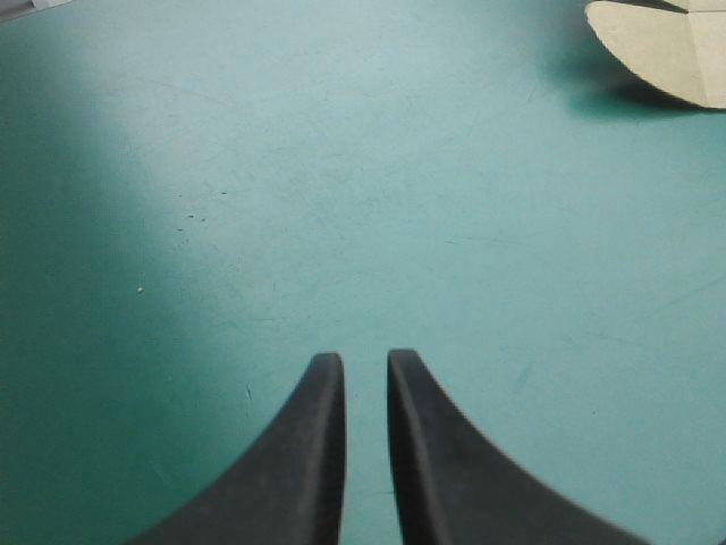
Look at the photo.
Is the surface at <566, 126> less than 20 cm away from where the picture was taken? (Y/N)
N
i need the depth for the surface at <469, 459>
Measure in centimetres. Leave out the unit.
7.6
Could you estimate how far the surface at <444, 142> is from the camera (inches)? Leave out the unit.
16.6
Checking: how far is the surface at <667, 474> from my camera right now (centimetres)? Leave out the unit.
25.2
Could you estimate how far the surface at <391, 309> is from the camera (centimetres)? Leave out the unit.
32.3
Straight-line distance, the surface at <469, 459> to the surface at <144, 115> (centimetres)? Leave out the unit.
46.9
